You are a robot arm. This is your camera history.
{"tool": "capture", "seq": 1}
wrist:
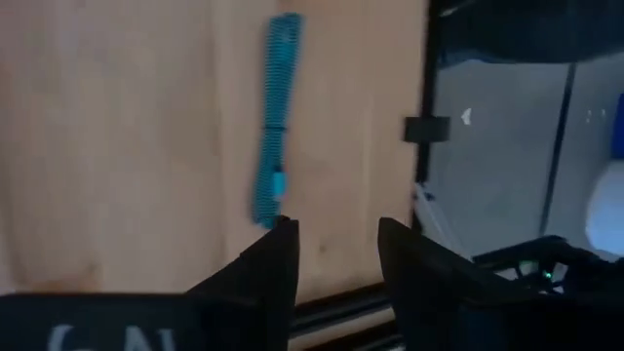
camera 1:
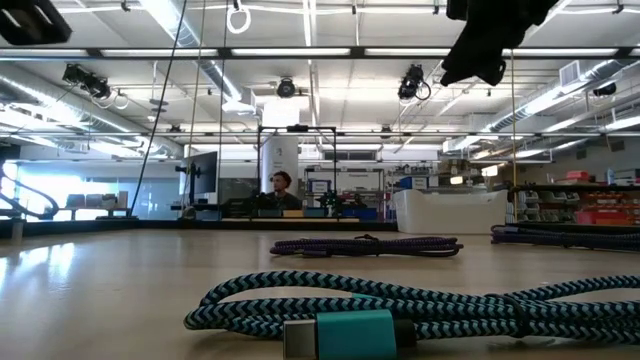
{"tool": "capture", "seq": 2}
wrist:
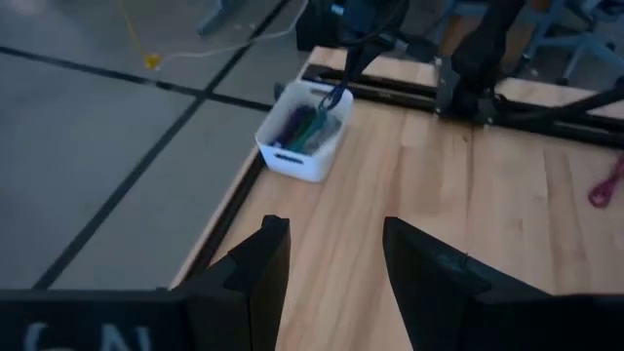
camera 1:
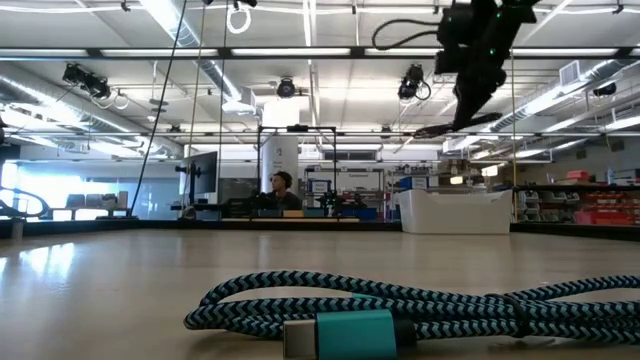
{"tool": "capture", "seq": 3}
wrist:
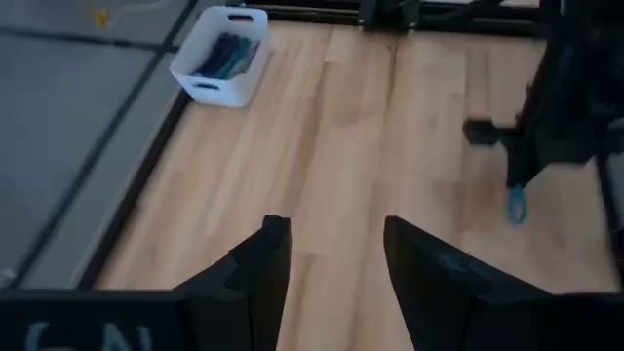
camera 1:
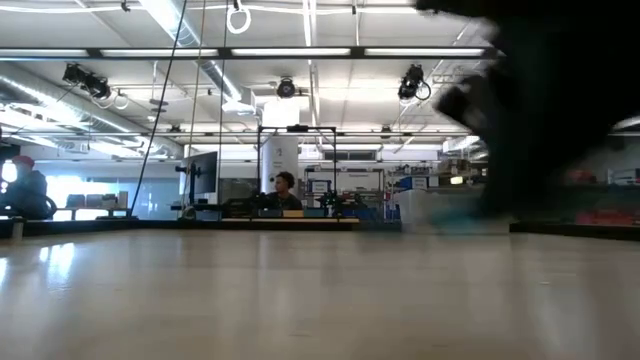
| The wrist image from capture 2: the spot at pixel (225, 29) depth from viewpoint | 2664 mm |
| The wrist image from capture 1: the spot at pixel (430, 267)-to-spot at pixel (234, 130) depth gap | 188 mm |
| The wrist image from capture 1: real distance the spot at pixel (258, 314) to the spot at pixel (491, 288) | 45 mm |
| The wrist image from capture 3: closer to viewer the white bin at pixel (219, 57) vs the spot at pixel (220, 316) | the spot at pixel (220, 316) |
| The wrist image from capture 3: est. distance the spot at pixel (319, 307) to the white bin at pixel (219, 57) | 526 mm |
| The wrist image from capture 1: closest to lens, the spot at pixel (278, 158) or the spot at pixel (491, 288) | the spot at pixel (491, 288) |
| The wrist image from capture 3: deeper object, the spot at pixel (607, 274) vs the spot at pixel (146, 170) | the spot at pixel (146, 170) |
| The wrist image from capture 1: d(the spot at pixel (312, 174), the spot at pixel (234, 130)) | 83 mm |
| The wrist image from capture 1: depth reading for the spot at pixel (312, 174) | 298 mm |
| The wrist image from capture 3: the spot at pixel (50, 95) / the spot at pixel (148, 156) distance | 1929 mm |
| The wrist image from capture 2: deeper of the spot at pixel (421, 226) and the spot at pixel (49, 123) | the spot at pixel (49, 123) |
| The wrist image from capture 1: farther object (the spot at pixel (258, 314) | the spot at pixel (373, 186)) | the spot at pixel (373, 186) |
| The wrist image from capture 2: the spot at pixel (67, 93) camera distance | 2181 mm |
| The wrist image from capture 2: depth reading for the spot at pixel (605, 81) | 2058 mm |
